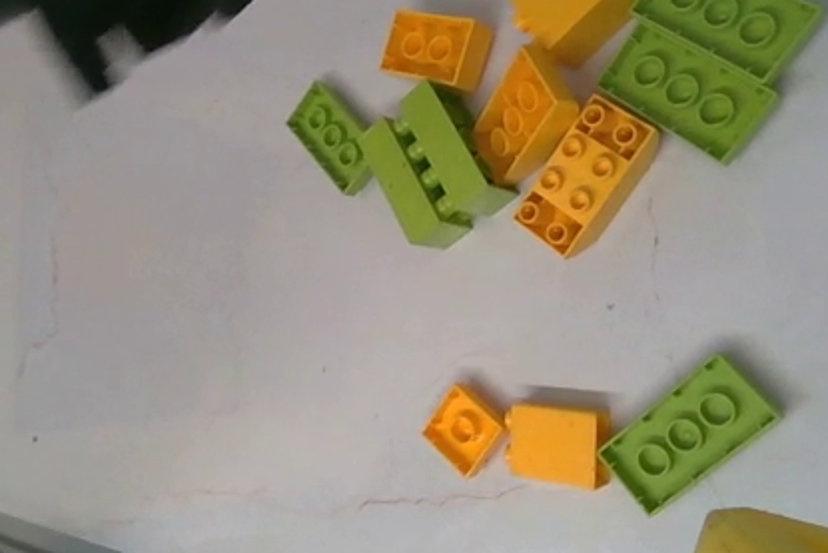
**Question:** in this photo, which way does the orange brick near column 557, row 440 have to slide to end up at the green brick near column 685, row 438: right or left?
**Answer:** Right

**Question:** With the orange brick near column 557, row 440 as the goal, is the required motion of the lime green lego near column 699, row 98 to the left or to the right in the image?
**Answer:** Left

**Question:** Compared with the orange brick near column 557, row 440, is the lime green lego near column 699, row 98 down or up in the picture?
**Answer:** Up

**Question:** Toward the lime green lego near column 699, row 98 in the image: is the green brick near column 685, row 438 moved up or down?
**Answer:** Up

